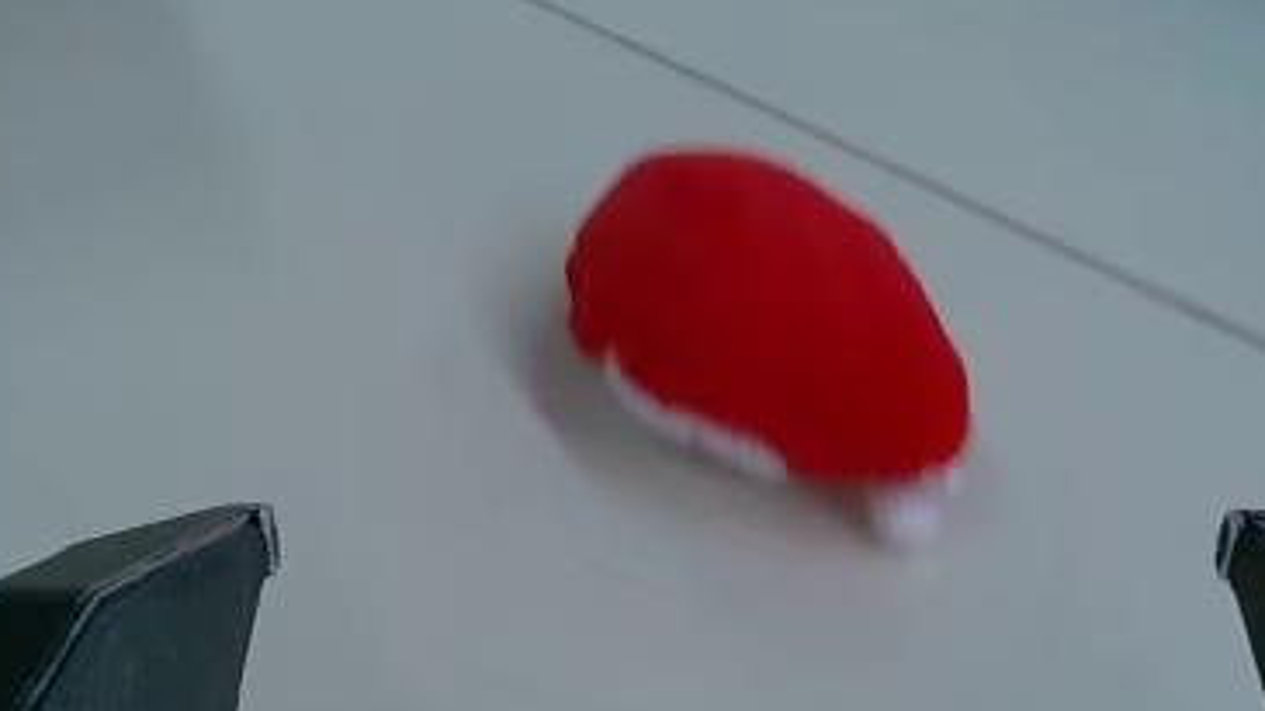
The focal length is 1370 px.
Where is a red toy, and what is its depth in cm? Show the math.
Location: (764, 320)
Edges: (577, 229), (970, 419)
Span in pixels = √((970 − 577)² + (419 − 229)²) = 437 px
Actual span ≈ 6.8 cm
Depth = focal length × actual span ÷ span in pixels = 1370 × 6.8 ÷ 437 = 21.3 cm
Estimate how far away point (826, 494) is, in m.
0.220
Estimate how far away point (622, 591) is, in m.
0.197
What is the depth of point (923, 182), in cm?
30.5
